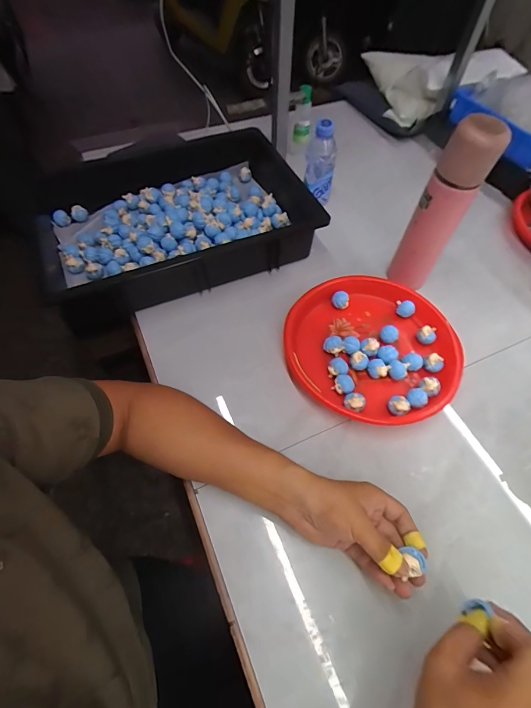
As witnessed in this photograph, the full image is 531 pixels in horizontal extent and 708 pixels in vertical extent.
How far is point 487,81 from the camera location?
733 millimetres

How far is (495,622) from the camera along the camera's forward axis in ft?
0.94

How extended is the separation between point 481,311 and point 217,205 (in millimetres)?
485

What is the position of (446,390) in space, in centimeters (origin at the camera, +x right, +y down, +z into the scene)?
(25.0, 5.0, 47.8)

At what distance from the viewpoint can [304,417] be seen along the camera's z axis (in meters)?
0.48

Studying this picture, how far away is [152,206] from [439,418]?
0.60 m

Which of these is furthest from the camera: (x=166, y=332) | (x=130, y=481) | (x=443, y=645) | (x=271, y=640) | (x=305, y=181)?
(x=130, y=481)

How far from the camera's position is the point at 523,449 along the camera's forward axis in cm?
46.9

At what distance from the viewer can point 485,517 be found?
422mm

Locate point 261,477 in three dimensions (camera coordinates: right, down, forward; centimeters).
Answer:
(-0.4, 13.4, 37.6)

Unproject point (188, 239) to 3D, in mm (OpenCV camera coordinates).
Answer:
(-134, -200, 602)

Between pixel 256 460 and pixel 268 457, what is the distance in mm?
14

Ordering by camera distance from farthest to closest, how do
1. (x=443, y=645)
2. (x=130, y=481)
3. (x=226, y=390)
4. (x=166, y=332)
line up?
(x=130, y=481)
(x=166, y=332)
(x=226, y=390)
(x=443, y=645)

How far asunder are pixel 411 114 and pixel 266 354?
0.72 m

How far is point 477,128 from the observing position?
39.7 centimetres

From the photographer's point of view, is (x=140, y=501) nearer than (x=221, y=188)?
No

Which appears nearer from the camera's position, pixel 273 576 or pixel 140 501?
pixel 273 576

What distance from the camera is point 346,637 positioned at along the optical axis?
0.36m

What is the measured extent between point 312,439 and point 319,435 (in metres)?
0.01

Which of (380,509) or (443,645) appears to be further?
(380,509)

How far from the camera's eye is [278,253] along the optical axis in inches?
22.93

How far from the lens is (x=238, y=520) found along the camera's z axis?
0.41 meters

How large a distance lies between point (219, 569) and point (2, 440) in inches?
10.37
